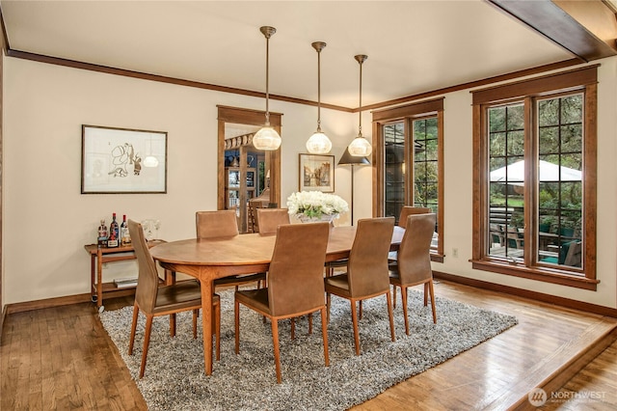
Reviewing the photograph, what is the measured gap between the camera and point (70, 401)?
84.0 inches

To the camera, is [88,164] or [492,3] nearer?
[492,3]

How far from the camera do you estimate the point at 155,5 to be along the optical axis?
2.69 metres

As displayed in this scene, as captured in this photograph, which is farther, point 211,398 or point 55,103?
point 55,103

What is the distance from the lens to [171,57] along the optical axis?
373 cm

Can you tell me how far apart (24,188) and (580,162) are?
539 cm

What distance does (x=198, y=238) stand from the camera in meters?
3.40

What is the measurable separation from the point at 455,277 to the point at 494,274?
489 mm

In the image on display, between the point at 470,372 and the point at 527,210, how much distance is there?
7.92 ft

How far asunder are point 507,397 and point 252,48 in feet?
10.6

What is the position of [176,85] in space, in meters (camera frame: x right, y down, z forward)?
(-1.51, -1.38, 4.48)

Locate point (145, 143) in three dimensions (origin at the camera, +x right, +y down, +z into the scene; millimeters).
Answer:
(-1801, -685, 4297)

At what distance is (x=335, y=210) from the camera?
344 centimetres

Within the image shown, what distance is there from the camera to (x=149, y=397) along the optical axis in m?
2.15

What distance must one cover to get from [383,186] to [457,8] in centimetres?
335

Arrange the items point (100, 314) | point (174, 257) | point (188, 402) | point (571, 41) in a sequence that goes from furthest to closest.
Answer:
point (100, 314) > point (571, 41) > point (174, 257) > point (188, 402)

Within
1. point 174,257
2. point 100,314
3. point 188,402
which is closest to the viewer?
point 188,402

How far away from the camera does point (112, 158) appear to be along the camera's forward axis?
13.5 ft

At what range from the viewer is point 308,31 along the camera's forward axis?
3.12 meters

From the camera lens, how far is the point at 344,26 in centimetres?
303

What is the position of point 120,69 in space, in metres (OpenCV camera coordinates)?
(-1.97, -1.42, 4.09)

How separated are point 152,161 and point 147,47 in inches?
51.0

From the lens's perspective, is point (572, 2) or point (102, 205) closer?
point (572, 2)
